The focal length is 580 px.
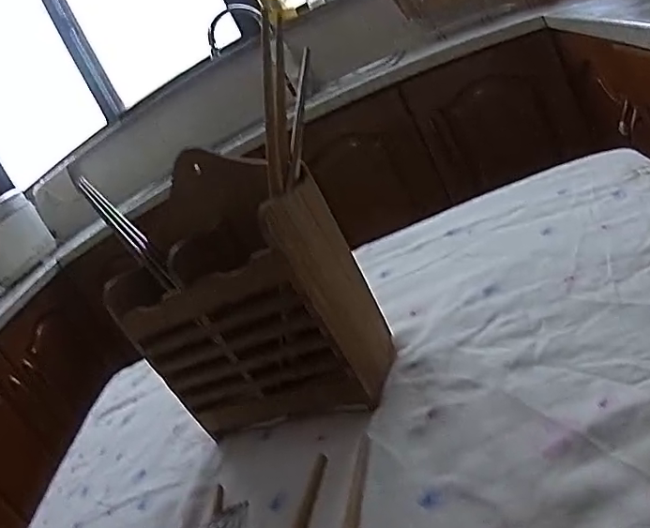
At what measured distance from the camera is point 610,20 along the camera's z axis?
0.662 m

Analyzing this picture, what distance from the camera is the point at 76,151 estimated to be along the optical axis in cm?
208.9

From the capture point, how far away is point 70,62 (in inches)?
81.04

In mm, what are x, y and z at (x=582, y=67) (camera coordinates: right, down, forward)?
(455, -389, 960)

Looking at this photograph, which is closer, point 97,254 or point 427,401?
point 427,401

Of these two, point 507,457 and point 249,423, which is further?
point 249,423

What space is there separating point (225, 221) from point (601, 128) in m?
0.924

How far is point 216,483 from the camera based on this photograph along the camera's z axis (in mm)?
353

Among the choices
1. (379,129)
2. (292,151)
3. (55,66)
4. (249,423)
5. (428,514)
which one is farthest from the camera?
(55,66)

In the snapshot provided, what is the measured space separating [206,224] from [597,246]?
0.266m

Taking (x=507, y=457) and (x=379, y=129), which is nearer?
(x=507, y=457)

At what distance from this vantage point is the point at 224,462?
0.370 metres

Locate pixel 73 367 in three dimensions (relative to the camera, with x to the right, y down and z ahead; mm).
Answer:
(-705, 252, 1485)

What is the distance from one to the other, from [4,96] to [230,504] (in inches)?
95.53

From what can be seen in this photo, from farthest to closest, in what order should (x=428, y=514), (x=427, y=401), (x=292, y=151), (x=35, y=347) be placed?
(x=35, y=347) → (x=292, y=151) → (x=427, y=401) → (x=428, y=514)

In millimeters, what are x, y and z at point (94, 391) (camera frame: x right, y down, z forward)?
(-660, 327, 1517)

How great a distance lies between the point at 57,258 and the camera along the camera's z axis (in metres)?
1.590

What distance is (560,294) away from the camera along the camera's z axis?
0.340 metres

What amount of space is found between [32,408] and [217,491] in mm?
1179

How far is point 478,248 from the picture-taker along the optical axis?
454mm

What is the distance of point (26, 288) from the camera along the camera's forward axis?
4.808 ft

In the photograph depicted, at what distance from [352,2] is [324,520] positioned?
5.547ft

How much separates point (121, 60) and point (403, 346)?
205.6 cm
